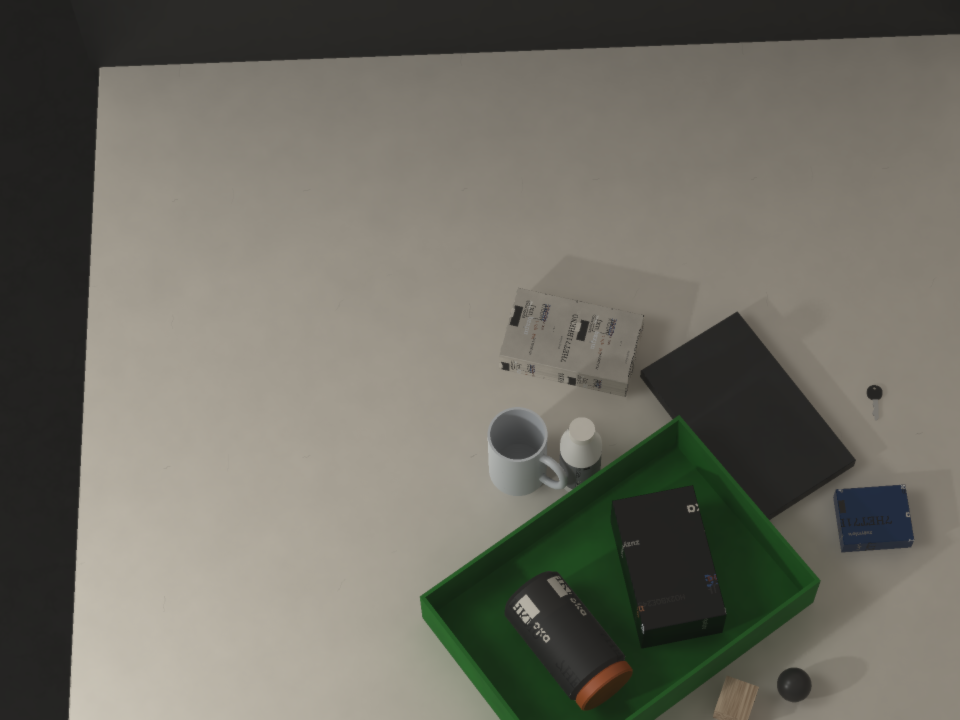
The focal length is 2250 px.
The estimated depth of the box at (667, 567) from the camera is 2.60 metres.
The mug at (520, 453) and the box at (667, 567) sit about 0.25 metres from each other.
The actual distance between the jar at (568, 640) and pixel (492, 481) is close to 0.26 metres.
The camera is separated from the jar at (568, 640) by 2.55 metres.
Pixel (696, 610) and pixel (83, 450) sit about 0.77 metres from each other.
